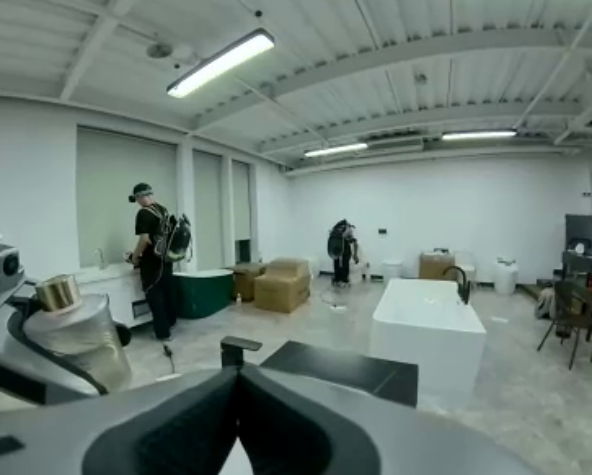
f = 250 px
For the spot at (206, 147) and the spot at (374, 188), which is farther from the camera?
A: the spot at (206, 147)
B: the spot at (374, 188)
B: the spot at (374, 188)

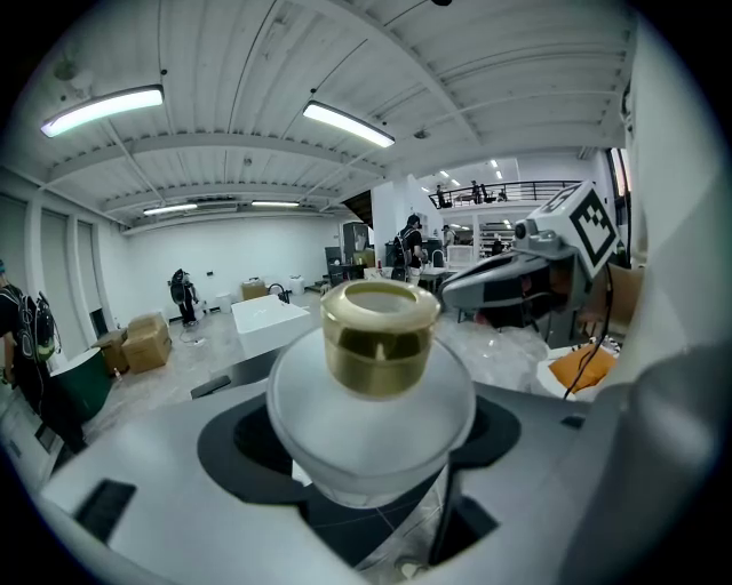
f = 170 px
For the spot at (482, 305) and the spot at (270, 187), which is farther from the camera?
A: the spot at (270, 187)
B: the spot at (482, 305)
A: the spot at (270, 187)

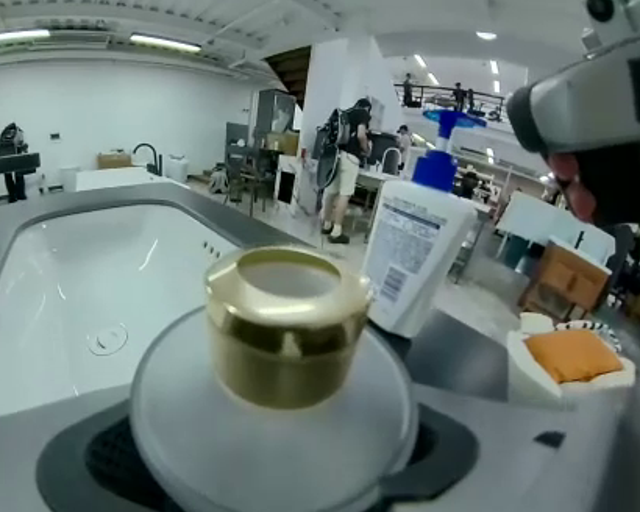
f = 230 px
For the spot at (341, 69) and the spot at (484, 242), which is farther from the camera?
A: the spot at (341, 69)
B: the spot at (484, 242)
A: the spot at (341, 69)

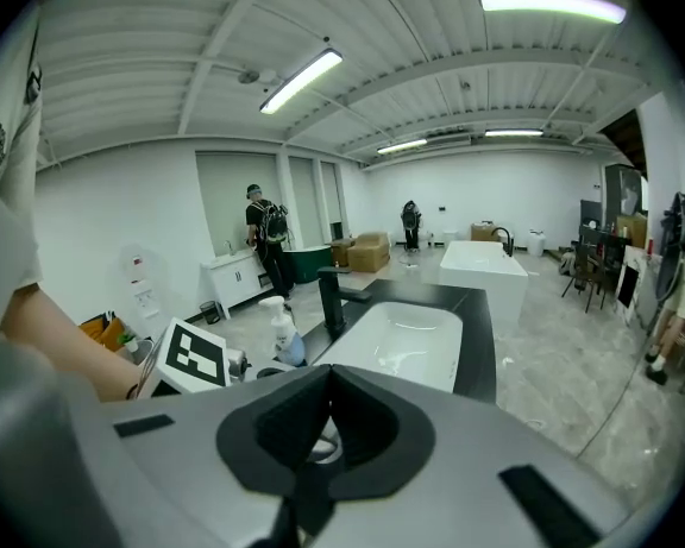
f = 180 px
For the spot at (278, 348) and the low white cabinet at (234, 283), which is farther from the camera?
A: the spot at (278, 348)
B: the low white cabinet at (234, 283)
B: the low white cabinet at (234, 283)

